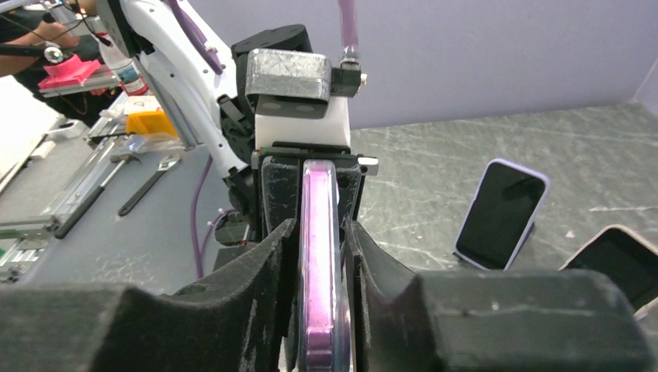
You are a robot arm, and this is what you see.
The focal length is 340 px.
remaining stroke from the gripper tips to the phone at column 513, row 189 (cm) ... 18.1
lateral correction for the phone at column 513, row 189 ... right
